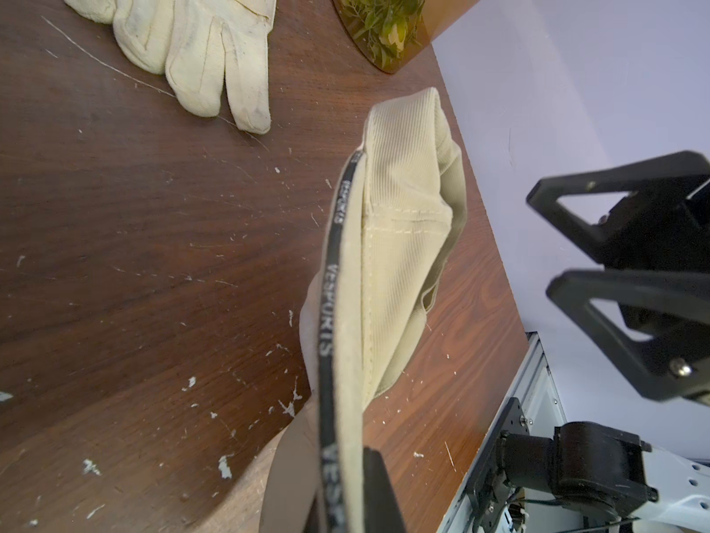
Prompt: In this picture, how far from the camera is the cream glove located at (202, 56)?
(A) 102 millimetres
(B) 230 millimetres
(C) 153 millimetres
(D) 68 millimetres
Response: (B) 230 millimetres

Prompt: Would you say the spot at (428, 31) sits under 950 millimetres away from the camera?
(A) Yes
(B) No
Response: (A) Yes

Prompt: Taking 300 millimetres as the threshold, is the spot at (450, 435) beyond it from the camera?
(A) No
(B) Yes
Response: (B) Yes

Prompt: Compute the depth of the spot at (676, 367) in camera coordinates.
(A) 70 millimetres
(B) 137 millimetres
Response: (B) 137 millimetres

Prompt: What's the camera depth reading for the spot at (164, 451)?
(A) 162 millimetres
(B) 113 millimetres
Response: (A) 162 millimetres

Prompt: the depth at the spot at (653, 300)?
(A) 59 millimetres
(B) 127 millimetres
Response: (B) 127 millimetres

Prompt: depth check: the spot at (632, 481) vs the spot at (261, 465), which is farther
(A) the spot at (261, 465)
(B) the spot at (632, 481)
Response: (B) the spot at (632, 481)

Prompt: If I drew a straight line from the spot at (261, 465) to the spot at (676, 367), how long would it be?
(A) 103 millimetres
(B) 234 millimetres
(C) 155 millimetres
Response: (B) 234 millimetres

